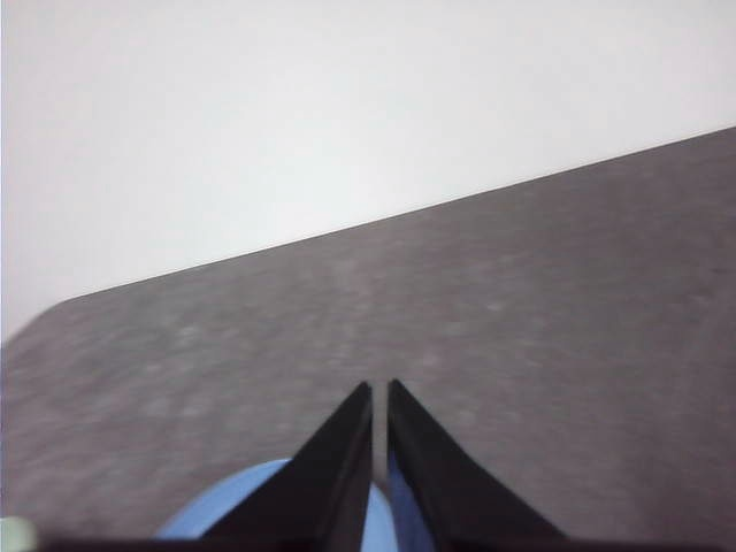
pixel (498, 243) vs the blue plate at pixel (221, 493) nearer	the blue plate at pixel (221, 493)
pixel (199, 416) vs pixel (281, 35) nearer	pixel (199, 416)
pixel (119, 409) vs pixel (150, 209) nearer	pixel (119, 409)
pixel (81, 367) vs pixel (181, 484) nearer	pixel (181, 484)
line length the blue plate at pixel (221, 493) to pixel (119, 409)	255 millimetres
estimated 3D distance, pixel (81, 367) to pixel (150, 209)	268 millimetres
